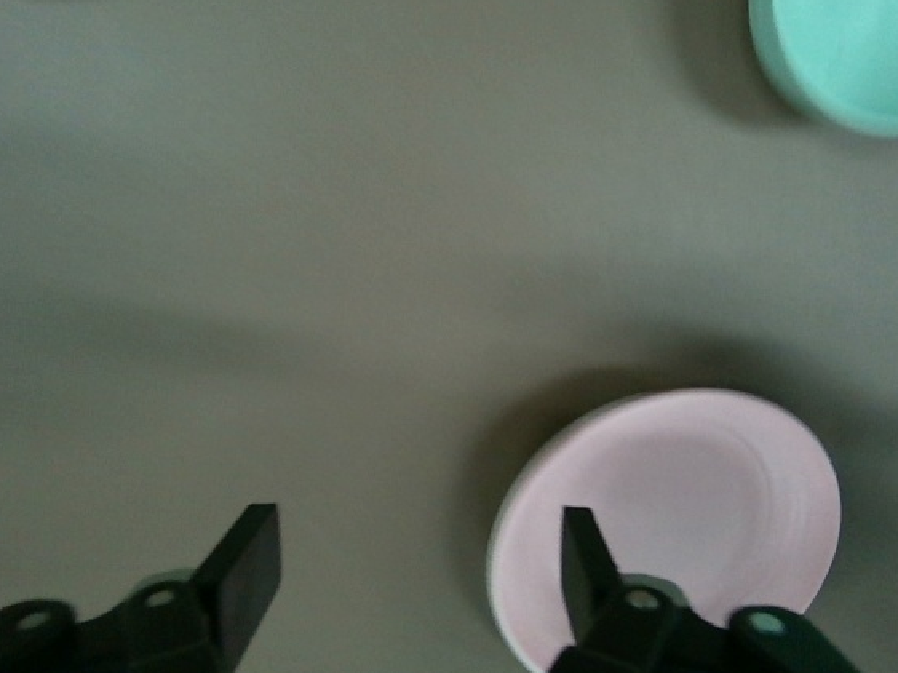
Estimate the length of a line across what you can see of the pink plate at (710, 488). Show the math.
Physical size ≈ 18.4 cm
Edges: (488, 561), (834, 475)
Size in the image = √((834 - 488)² + (561 - 475)²) = 357 px
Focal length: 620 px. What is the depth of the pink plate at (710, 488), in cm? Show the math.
Depth = focal length × physical size / size in the image = 620 × 18.4 / 357 = 32.0 cm
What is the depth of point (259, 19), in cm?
28.6
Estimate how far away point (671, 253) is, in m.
0.330
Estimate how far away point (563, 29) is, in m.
0.300
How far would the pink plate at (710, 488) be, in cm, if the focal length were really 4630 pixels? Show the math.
Depth = focal length × physical size / size in the image = 4630 × 18.4 / 357 = 238.6 cm
